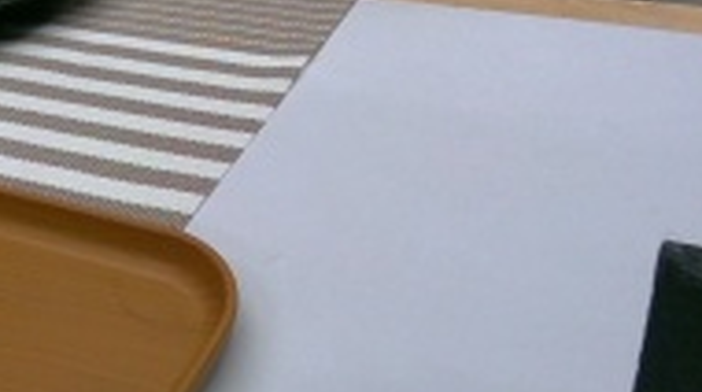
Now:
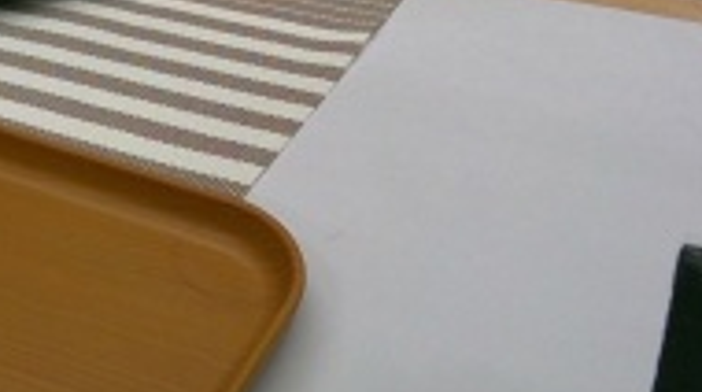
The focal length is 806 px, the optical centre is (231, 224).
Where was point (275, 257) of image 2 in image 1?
[211, 282]
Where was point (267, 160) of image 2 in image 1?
[208, 189]
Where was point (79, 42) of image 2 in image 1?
[28, 85]
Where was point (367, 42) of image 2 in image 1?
[306, 66]
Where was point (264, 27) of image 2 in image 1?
[207, 58]
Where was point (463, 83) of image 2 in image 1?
[398, 100]
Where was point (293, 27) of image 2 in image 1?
[235, 56]
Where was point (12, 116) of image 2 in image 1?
out of view
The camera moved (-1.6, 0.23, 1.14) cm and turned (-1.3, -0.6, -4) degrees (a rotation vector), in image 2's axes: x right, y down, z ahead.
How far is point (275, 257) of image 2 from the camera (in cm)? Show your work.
In image 1: (211, 282)
Lens distortion: small
Corrected for the turn = (211, 282) rotated by (1.3, 0.6, 4) degrees = (216, 262)
Disparity in x = 216 - 275 = -59 px
Pixels from centre = 216 - 231 = -15 px
Depth = (focal length * move right - pixels from centre * move ahead) / disparity = (806 * (-1.6) - (-15) * 1.14) / (-59) = (-1289.6 - (-17.1)) / (-59) = -1272.5 / (-59) = 21.6 cm
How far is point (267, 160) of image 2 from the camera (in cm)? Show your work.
In image 1: (208, 189)
Lens distortion: small
Corrected for the turn = (208, 189) rotated by (1.3, 0.6, 4) degrees = (220, 169)
Disparity in x = 220 - 267 = -47 px
Pixels from centre = 220 - 231 = -11 px
Depth = (focal length * move right - pixels from centre * move ahead) / disparity = (806 * (-1.6) - (-11) * 1.14) / (-47) = (-1289.6 - (-12.54)) / (-47) = -1277.06 / (-47) = 27.2 cm
